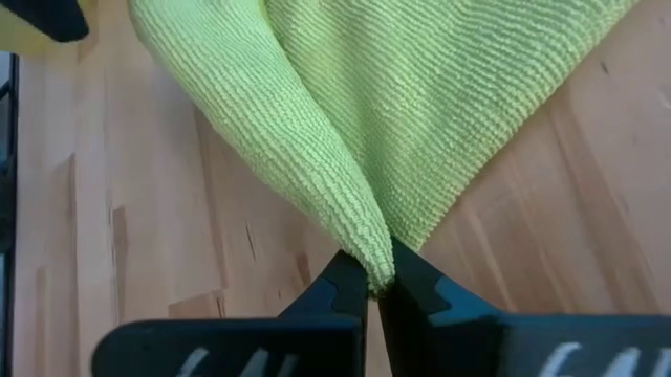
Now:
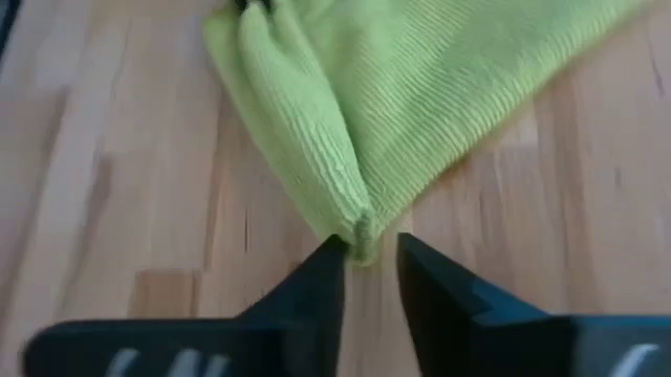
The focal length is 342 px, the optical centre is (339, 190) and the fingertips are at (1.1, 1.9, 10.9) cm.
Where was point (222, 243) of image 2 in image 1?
[233, 260]
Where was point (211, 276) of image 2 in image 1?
[231, 291]
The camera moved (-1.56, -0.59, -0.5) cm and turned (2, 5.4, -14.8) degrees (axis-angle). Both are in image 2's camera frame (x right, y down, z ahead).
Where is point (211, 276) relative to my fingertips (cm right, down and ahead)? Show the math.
In image 1: (231, 291)
Lens distortion: small
With the camera's turn undone = (231, 291) rotated by (-2, -5.4, 14.8) degrees = (168, 271)
Parallax in x = 168 − 211 = -43 px
Pixels from centre = 168 − 339 = -171 px
Depth = (focal length × move right − pixels from centre × move ahead) ÷ parallax = (342 × (-1.56) − (-171) × (-0.5)) ÷ (-43) = (-533.52 − 85.5) ÷ (-43) = -619.02 ÷ (-43) = 14.4 cm
Right of the camera = (x − centre x) × depth ÷ focal length = (211 − 339) × 14.4 ÷ 342 = -5.4 cm
Down from the camera = (y − centre y) × depth ÷ focal length = (276 − 190) × 14.4 ÷ 342 = 3.6 cm
From the fingertips = (right, down, depth) − fingertips = (-5.4, 3.6, 14.4) − (1.1, 1.9, 10.9) = (-6.5, 1.7, 3.5) cm
Between the fingers? no
